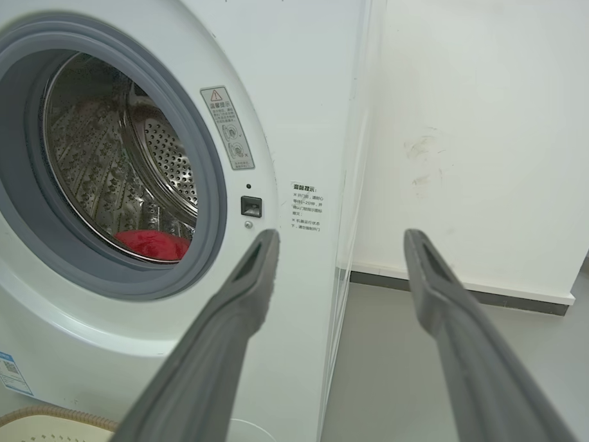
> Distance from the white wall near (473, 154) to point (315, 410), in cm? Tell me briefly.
Just about 72.1 cm.
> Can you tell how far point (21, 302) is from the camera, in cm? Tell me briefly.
50.8 cm or so.
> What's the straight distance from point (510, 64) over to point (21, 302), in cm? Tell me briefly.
105.7 cm or so.
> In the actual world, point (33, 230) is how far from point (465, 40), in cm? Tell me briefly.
approx 91.0 cm
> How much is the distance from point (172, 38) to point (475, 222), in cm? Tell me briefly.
roughly 85.5 cm
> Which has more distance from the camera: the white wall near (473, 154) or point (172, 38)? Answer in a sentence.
I'd go with the white wall near (473, 154).
